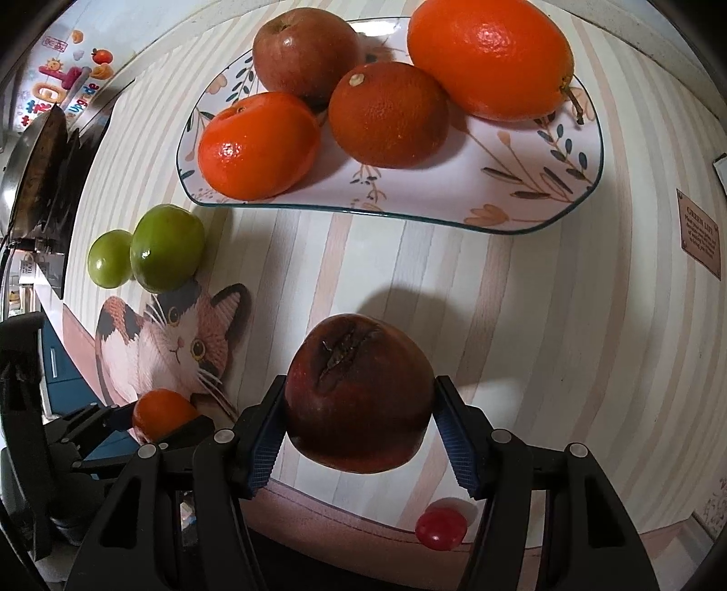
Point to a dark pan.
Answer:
(41,182)

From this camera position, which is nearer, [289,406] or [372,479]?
[289,406]

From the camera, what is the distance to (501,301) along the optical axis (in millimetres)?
129

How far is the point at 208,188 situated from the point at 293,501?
222 millimetres

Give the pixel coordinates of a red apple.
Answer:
(305, 52)

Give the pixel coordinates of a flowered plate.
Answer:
(523,182)

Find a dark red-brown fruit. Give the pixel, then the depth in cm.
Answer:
[359,393], 8.6 cm

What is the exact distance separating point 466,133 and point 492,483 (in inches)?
6.23

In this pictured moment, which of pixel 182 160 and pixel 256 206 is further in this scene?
pixel 182 160

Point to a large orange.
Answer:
[489,57]

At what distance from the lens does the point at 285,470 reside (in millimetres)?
162

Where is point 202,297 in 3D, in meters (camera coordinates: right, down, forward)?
(-0.114, -0.008, 0.179)

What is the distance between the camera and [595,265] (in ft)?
0.372

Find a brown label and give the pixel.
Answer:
(702, 237)

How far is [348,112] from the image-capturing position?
9.4cm

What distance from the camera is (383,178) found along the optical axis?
13.6cm

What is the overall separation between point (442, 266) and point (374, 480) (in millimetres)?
129

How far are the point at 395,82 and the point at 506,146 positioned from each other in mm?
73

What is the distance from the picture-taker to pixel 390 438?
86 mm

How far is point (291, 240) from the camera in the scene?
159 millimetres

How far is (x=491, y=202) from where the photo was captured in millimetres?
116

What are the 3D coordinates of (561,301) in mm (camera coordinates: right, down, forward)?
(104, -4, 120)

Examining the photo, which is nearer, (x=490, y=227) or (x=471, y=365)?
(x=490, y=227)
